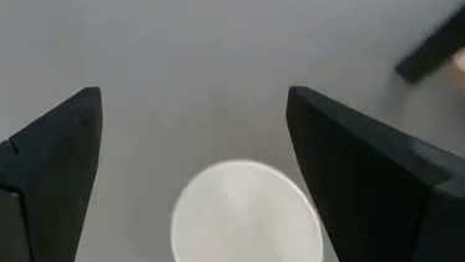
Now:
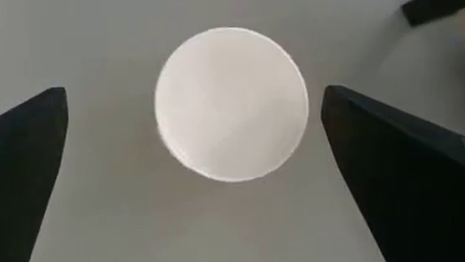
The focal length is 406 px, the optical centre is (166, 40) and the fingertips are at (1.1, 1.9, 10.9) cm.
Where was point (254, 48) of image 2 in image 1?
[257, 182]
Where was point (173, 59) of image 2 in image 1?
[181, 208]
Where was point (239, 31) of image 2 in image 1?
[240, 166]
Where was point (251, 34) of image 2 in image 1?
[252, 167]
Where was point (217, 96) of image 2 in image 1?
[232, 236]
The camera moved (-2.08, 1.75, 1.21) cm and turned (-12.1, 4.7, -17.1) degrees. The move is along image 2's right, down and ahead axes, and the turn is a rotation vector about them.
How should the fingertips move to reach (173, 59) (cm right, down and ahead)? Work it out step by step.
In image 1: (181, 208)
Lens distortion: small
With the camera's turn undone = (181, 208) rotated by (12.1, -4.7, 17.1) degrees = (113, 108)
Parallax in x = 113 - 173 = -60 px
Pixels from centre = 113 - 166 = -53 px
Depth = (focal length * move right - pixels from centre * move ahead) / parallax = (406 * (-2.08) - (-53) * 1.21) / (-60) = (-844.48 - (-64.13)) / (-60) = -780.35 / (-60) = 13.0 cm
Right of the camera = (x - centre x) * depth / focal length = (173 - 166) * 13.0 / 406 = 0.2 cm
Down from the camera = (y - centre y) * depth / focal length = (59 - 40) * 13.0 / 406 = 0.6 cm
From the fingertips = (right, down, depth) - fingertips = (0.2, 0.6, 13.0) - (1.1, 1.9, 10.9) = (-0.9, -1.3, 2.1) cm
Is that point where the fingertips would close? no
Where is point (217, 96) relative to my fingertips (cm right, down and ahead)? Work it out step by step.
In image 1: (232, 236)
Lens distortion: small
With the camera's turn undone = (232, 236) rotated by (12.1, -4.7, 17.1) degrees = (151, 144)
Parallax in x = 151 - 217 = -66 px
Pixels from centre = 151 - 166 = -15 px
Depth = (focal length * move right - pixels from centre * move ahead) / parallax = (406 * (-2.08) - (-15) * 1.21) / (-66) = (-844.48 - (-18.15)) / (-66) = -826.33 / (-66) = 12.5 cm
Right of the camera = (x - centre x) * depth / focal length = (217 - 166) * 12.5 / 406 = 1.6 cm
Down from the camera = (y - centre y) * depth / focal length = (96 - 40) * 12.5 / 406 = 1.7 cm
From the fingertips = (right, down, depth) - fingertips = (1.6, 1.7, 12.5) - (1.1, 1.9, 10.9) = (0.5, -0.2, 1.6) cm
Is that point where the fingertips would close? no
